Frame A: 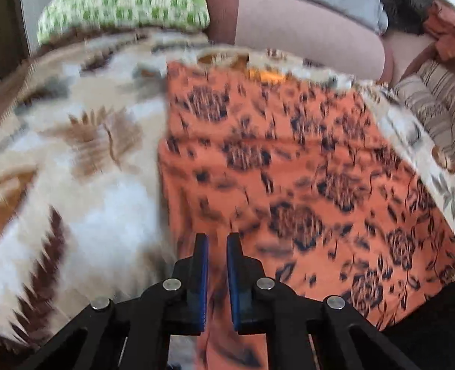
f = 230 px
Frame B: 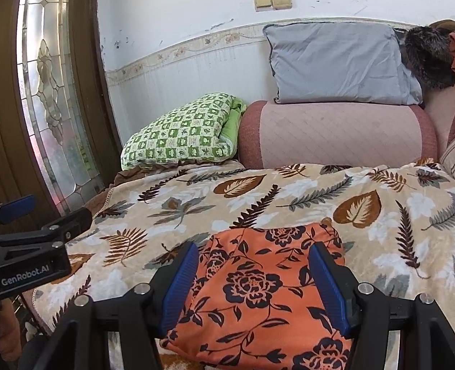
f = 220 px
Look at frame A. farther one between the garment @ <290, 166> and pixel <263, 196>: The garment @ <290, 166>
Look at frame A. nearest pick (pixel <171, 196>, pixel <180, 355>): Pixel <180, 355>
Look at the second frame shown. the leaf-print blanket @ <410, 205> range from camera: 16 inches
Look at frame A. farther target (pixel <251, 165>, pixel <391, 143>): Pixel <391, 143>
